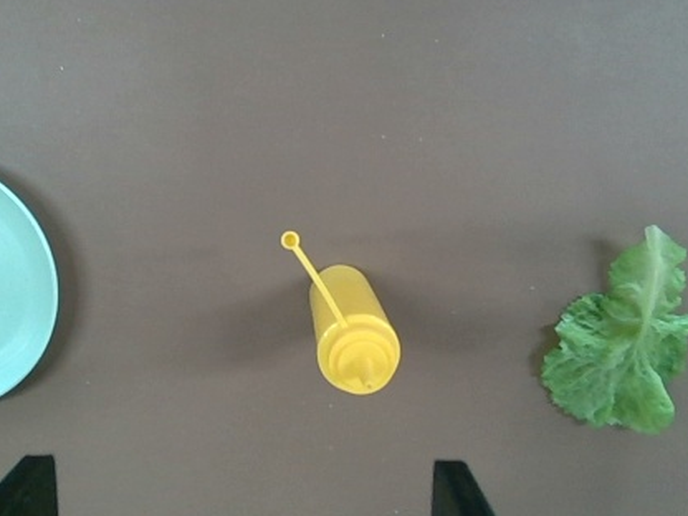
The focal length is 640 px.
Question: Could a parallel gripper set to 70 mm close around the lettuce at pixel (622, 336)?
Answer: nope

